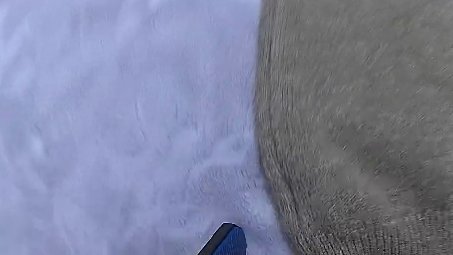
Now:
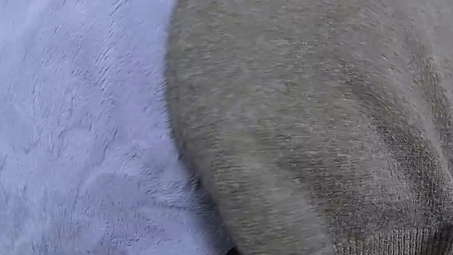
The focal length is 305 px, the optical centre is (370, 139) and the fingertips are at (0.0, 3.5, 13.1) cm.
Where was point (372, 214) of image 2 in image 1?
out of view
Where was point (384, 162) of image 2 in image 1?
out of view
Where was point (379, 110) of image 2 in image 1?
[452, 95]
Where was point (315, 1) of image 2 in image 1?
[385, 4]
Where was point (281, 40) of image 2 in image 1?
[360, 43]
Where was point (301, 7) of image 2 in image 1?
[373, 11]
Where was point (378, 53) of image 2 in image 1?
[447, 44]
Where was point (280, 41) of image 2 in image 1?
[360, 44]
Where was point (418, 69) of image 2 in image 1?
out of view
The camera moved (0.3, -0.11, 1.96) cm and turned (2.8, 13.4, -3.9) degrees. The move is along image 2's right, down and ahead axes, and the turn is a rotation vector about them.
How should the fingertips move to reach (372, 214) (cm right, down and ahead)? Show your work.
Same point in image 1: out of view, so can't triangulate
Depth by eye ≈ 10.8 cm
Right of the camera = (x − centre x) × depth ÷ focal length = (372 − 370) × 10.8 ÷ 305 = 0.1 cm
Down from the camera = (y − centre y) × depth ÷ focal length = (214 − 139) × 10.8 ÷ 305 = 2.7 cm
Offset = (right, down, depth) − fingertips = (0.1, 2.7, 10.8) − (0.0, 3.5, 13.1) = (0.1, -0.8, -2.3) cm
Between the fingers? maybe
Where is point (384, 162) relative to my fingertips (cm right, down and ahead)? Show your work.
Same point in image 1: out of view, so can't triangulate
Depth by eye ≈ 11.6 cm
Right of the camera = (x − centre x) × depth ÷ focal length = (384 − 370) × 11.6 ÷ 305 = 0.5 cm
Down from the camera = (y − centre y) × depth ÷ focal length = (162 − 139) × 11.6 ÷ 305 = 0.9 cm
Offset = (right, down, depth) − fingertips = (0.5, 0.9, 11.6) − (0.0, 3.5, 13.1) = (0.5, -2.6, -1.5) cm
Between the fingers? no
